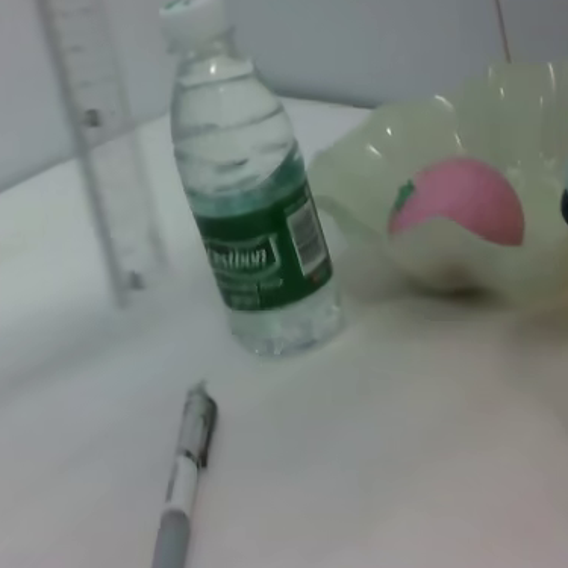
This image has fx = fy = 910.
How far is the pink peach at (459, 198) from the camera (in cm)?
43.4
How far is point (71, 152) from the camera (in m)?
0.908
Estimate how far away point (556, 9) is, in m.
0.553
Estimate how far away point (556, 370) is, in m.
0.388
